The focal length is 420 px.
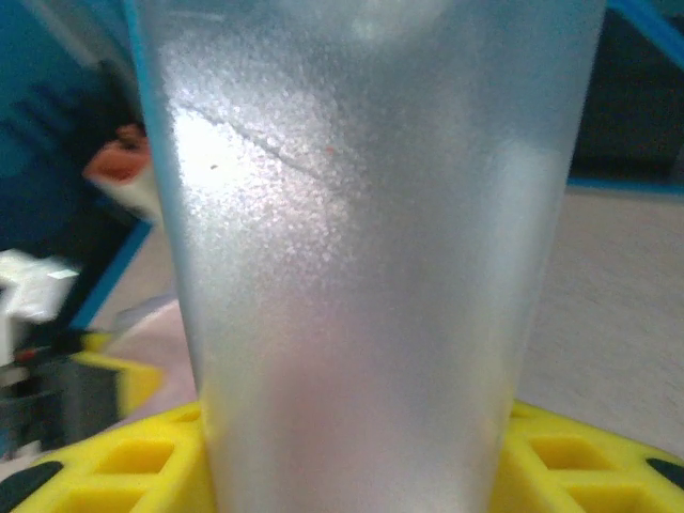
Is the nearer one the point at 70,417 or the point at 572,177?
the point at 70,417

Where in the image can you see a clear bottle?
[353, 214]

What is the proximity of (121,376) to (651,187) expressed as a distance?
0.662 metres

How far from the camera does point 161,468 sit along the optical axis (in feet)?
0.212

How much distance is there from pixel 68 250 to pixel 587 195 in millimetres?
904

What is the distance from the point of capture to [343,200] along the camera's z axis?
0.157 feet

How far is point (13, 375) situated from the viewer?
26.9 cm

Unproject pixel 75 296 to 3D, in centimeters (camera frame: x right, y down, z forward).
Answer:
(-53.5, 7.1, 82.7)

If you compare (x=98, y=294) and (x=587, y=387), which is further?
(x=98, y=294)

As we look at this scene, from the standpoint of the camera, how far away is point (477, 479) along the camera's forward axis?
0.207 feet

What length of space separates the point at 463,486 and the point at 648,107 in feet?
1.915

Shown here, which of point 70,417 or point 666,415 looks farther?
point 666,415

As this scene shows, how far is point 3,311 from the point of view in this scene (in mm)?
278

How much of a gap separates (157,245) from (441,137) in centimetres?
88.6

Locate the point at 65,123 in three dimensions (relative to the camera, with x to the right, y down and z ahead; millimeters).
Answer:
(-509, -252, 759)

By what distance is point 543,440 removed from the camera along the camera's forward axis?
0.229 feet

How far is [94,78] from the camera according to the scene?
788 mm

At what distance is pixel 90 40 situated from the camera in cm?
75.2
